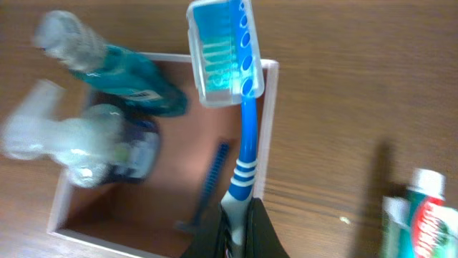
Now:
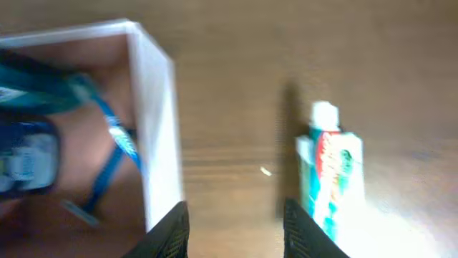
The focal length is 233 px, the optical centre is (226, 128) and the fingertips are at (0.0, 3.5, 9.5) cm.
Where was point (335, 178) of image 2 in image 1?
[431, 247]
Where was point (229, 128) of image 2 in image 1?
[315, 168]
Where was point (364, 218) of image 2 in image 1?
out of view
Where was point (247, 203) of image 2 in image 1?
[319, 245]
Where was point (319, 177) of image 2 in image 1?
[413, 243]
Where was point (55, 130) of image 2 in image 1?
[159, 130]
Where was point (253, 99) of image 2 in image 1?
[346, 147]
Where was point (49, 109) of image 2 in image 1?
[159, 112]
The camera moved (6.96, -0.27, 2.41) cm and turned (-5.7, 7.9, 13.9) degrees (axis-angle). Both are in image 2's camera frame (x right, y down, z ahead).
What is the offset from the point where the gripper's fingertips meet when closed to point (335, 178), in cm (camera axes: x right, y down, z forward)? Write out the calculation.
In image 1: (431, 247)
Lens distortion: small
Corrected for the turn = (431, 247) rotated by (5.7, -7.9, -13.9) degrees = (391, 168)
Disparity in x = 391 - 335 = 56 px
Pixels from centre = 391 - 226 = 165 px
Depth = (focal length * move right - pixels from centre * move ahead) / disparity = (233 * 6.96 - 165 * 2.41) / 56 = (1621.68 - 397.65) / 56 = 1224.03 / 56 = 21.9 cm
Right of the camera = (x - centre x) * depth / focal length = (335 - 226) * 21.9 / 233 = 10.2 cm
Down from the camera = (y - centre y) * depth / focal length = (178 - 128) * 21.9 / 233 = 4.7 cm
From the fingertips = (right, down, depth) - fingertips = (10.2, 4.7, 21.9) - (0.0, 3.5, 9.5) = (10.2, 1.2, 12.4) cm
Between the fingers? no
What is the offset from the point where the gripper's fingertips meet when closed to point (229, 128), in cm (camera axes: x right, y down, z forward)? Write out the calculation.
In image 1: (315, 168)
Lens distortion: small
Corrected for the turn = (315, 168) rotated by (5.7, -7.9, -13.9) degrees = (283, 126)
Disparity in x = 283 - 229 = 54 px
Pixels from centre = 283 - 226 = 57 px
Depth = (focal length * move right - pixels from centre * move ahead) / disparity = (233 * 6.96 - 57 * 2.41) / 54 = (1621.68 - 137.37) / 54 = 1484.31 / 54 = 27.5 cm
Right of the camera = (x - centre x) * depth / focal length = (229 - 226) * 27.5 / 233 = 0.4 cm
Down from the camera = (y - centre y) * depth / focal length = (128 - 128) * 27.5 / 233 = 0.0 cm
From the fingertips = (right, down, depth) - fingertips = (0.4, 0.0, 27.5) - (0.0, 3.5, 9.5) = (0.4, -3.5, 18.0) cm
Between the fingers? no
